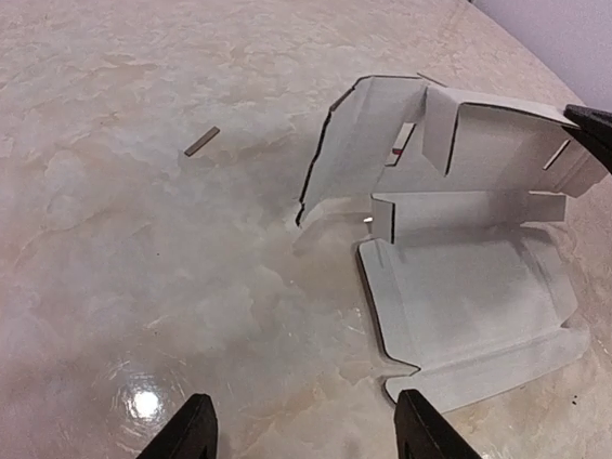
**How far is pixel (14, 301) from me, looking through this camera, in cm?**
14

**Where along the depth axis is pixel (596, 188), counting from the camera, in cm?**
35

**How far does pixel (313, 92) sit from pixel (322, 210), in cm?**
11

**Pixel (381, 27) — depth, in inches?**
16

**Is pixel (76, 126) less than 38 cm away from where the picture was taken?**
Yes.

